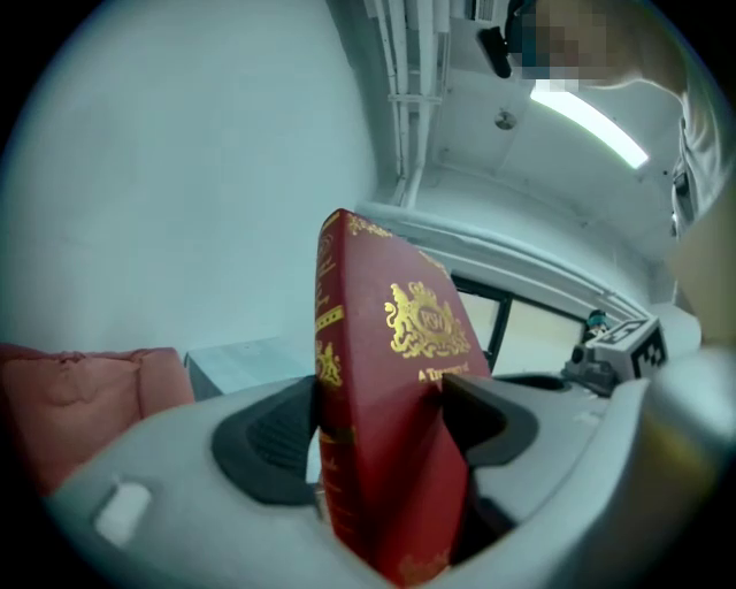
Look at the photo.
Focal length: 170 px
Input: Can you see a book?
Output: yes
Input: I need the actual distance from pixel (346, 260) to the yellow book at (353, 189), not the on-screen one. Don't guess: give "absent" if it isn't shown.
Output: absent
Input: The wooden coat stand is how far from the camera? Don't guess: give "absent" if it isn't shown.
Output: absent
